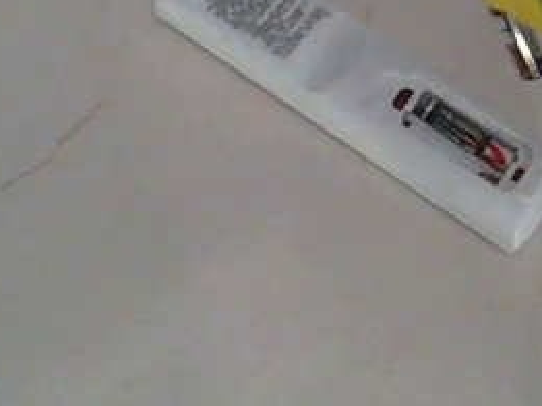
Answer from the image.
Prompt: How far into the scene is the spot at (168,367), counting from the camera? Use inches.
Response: 11.8in

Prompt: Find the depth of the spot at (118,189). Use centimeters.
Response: 32.2cm

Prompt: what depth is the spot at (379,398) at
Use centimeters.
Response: 30.1cm

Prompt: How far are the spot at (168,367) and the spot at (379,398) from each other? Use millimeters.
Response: 77mm

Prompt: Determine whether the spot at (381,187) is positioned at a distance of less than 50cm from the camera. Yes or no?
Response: Yes

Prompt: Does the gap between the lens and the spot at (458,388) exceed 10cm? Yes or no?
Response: Yes

